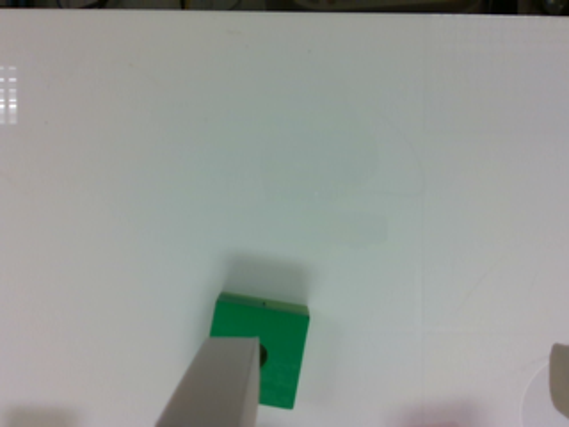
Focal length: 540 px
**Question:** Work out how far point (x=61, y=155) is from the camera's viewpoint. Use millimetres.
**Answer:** 358 mm

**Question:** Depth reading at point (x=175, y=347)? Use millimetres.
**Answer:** 361 mm

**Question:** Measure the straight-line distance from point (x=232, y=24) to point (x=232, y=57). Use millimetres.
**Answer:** 22 mm

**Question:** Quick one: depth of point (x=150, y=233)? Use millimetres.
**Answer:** 359 mm

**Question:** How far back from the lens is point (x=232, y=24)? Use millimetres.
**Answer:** 356 mm

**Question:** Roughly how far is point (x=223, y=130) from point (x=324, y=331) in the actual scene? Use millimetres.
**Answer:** 148 mm

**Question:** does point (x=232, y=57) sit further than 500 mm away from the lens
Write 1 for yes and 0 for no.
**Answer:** 0

